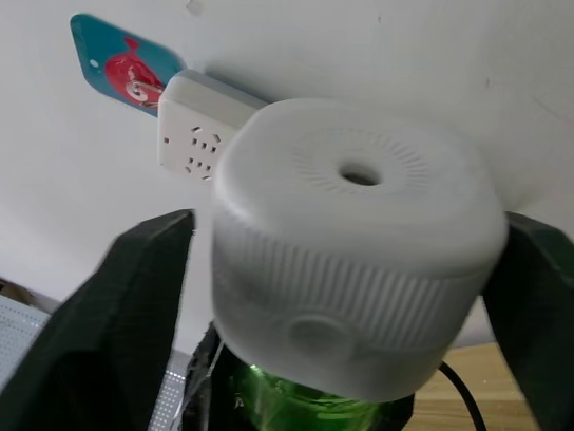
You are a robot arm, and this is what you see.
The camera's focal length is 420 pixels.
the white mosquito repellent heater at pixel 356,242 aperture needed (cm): 5.1
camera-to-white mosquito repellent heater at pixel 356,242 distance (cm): 6.8
